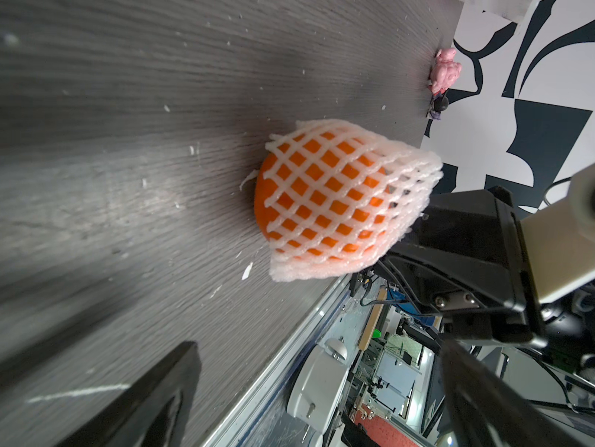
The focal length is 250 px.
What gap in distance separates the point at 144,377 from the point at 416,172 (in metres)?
0.12

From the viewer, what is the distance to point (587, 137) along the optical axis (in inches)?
18.61

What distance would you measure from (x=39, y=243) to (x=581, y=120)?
79.3 cm

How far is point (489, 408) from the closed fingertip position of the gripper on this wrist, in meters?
0.06

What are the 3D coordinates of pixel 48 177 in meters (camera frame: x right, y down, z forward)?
(-0.066, -0.012, 0.070)

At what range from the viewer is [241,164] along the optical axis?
0.415ft

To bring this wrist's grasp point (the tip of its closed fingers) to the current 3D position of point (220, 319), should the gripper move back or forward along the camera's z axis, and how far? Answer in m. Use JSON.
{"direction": "forward", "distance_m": 0.061}

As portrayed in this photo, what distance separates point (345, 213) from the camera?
0.351 feet

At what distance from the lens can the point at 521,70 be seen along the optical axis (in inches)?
19.54

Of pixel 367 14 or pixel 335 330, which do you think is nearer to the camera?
pixel 367 14

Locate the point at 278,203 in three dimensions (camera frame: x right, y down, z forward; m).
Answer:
(-0.008, -0.009, 0.119)

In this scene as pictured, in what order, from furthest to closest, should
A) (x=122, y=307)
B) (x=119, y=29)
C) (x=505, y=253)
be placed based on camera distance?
(x=505, y=253)
(x=122, y=307)
(x=119, y=29)

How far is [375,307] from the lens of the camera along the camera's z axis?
0.81 meters

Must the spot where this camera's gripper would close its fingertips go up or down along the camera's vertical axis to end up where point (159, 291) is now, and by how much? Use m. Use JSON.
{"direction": "up", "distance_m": 0.020}

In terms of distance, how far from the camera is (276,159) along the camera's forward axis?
0.397ft

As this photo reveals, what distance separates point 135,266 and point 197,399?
11.3 cm

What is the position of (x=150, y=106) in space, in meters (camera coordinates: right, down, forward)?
(-0.048, -0.036, 0.084)

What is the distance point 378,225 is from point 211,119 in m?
0.08

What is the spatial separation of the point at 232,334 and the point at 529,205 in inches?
28.42

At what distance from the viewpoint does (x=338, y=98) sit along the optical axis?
0.18 m

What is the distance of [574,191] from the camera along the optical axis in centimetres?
11.9

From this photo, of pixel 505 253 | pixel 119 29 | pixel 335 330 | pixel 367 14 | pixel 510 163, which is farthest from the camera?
pixel 510 163

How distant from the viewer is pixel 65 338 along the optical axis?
3.49 inches

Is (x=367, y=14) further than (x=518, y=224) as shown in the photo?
Yes

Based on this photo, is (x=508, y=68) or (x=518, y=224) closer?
(x=518, y=224)

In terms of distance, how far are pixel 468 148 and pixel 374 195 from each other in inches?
25.55

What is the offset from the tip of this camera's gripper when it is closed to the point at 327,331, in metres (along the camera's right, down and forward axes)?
(0.041, 0.107, 0.291)
